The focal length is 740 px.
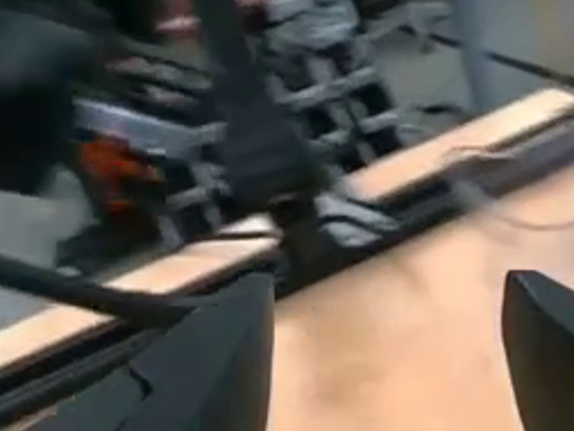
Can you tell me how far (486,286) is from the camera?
61.2 centimetres

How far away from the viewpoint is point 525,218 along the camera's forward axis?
2.229 ft

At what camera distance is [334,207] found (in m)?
0.731

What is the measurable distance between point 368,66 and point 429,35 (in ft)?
5.463

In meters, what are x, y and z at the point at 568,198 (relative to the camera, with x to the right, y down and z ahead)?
(0.265, -0.016, 0.680)

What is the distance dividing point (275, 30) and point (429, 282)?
1.751 meters

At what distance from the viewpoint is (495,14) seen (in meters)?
3.917

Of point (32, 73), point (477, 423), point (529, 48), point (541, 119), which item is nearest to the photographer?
point (32, 73)

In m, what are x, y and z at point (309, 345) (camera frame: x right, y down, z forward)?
(0.020, 0.109, 0.623)

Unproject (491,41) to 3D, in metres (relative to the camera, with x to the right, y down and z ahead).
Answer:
(1.027, -0.873, 3.606)

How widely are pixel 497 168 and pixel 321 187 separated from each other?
0.189 metres

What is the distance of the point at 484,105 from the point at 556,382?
2819mm

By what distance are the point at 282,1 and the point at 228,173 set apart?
1.651 metres

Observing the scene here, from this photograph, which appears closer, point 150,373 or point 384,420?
point 150,373

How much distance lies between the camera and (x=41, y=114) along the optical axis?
23.4 cm

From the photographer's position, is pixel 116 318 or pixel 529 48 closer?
pixel 116 318

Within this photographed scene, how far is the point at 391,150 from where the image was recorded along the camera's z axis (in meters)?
2.430

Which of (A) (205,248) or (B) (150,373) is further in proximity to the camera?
(A) (205,248)

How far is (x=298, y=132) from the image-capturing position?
0.671m

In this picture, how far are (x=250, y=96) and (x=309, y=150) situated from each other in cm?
7.9

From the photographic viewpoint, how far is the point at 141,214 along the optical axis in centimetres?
275.3

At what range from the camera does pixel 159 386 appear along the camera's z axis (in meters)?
0.070

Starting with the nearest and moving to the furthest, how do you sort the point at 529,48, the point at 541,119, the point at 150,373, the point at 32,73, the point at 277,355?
1. the point at 150,373
2. the point at 32,73
3. the point at 277,355
4. the point at 541,119
5. the point at 529,48
